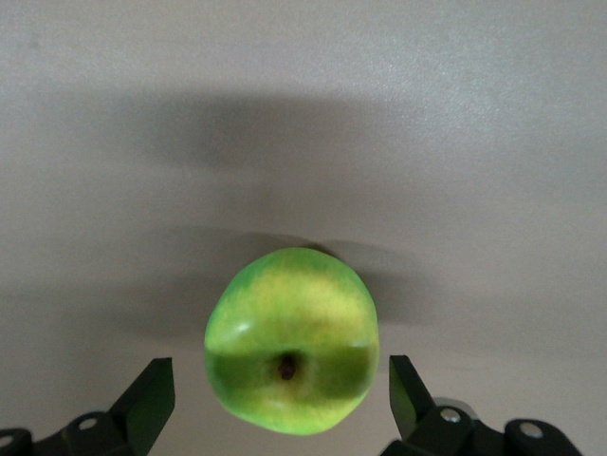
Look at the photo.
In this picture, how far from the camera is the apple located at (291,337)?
5.7in

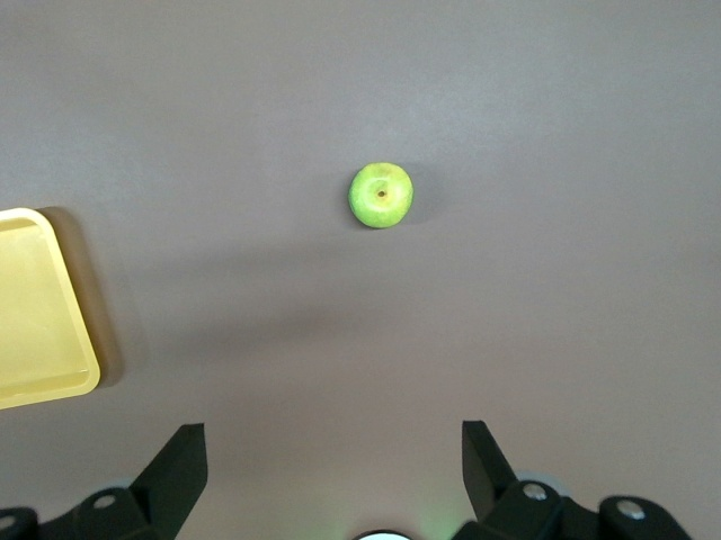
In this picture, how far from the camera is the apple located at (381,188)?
19.9in

